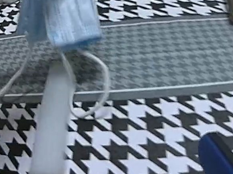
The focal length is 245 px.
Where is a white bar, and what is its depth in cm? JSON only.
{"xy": [51, 134], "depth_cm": 15.4}
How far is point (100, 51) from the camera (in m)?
0.240
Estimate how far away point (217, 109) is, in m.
0.160
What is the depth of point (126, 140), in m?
0.156
